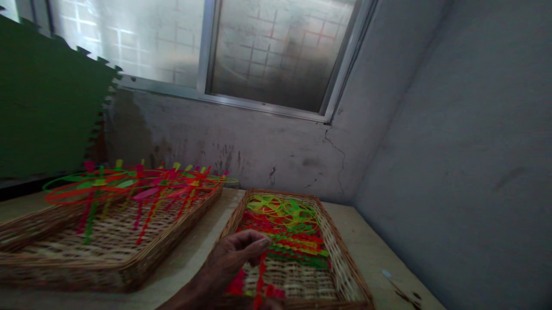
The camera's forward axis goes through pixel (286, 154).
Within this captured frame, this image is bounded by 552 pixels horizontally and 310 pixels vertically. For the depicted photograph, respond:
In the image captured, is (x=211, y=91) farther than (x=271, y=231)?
Yes

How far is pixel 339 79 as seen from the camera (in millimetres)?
660

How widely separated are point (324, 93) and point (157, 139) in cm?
89.6

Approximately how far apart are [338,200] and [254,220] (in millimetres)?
534

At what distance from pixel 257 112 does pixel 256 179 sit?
0.449 metres

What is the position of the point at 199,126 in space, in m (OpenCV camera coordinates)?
(-0.408, -0.175, 0.632)

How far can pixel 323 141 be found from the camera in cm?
68.7

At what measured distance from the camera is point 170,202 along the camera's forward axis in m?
0.500

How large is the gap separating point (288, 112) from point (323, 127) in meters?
0.200

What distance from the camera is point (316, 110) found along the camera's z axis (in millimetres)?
754

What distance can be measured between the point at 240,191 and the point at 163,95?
70.0cm

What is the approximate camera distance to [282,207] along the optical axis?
1.673 ft

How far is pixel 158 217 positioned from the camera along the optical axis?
426 mm

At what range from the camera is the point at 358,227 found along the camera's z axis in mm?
565

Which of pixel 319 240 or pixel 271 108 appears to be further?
pixel 271 108

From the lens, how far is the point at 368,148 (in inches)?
27.65

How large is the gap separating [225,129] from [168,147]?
31.2cm

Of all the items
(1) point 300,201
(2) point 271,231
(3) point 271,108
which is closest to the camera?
(2) point 271,231

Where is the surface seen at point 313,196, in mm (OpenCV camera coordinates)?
(118, 249, 609)

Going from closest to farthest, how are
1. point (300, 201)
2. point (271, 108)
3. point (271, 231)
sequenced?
point (271, 231), point (300, 201), point (271, 108)

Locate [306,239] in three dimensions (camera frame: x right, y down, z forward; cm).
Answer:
(6.0, 35.0, 42.0)

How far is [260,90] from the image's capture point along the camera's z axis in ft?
2.302
